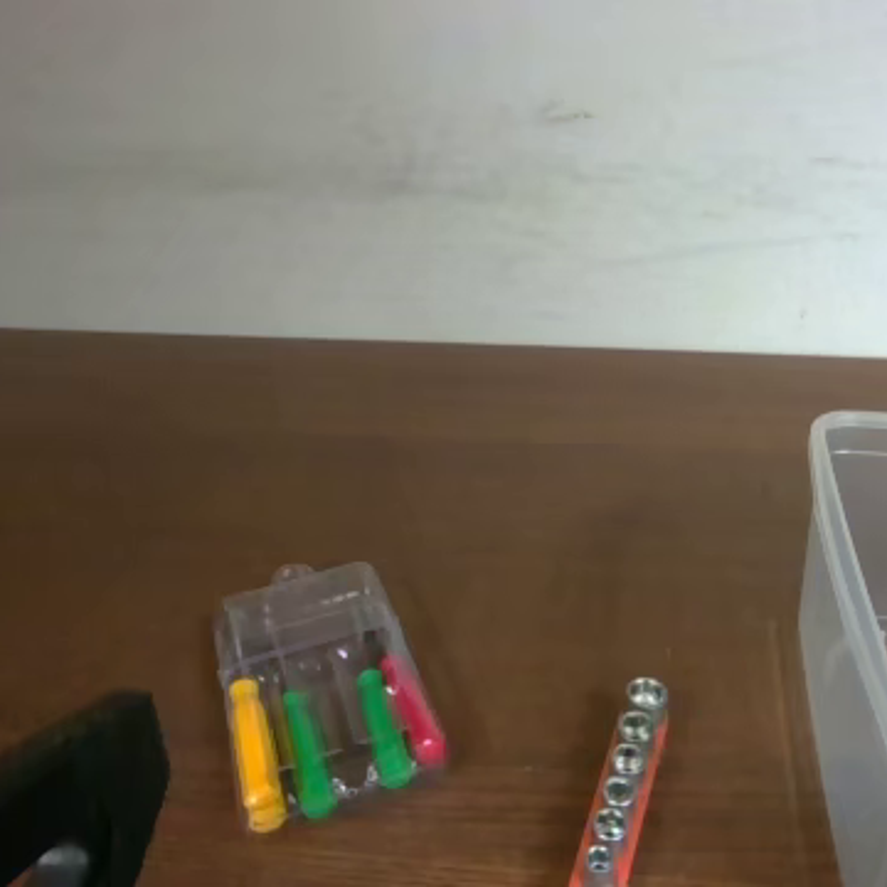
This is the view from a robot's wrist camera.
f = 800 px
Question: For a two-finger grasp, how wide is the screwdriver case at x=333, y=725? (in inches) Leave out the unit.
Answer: 2.8

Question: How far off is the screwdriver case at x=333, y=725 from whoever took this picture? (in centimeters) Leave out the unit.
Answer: 30.2

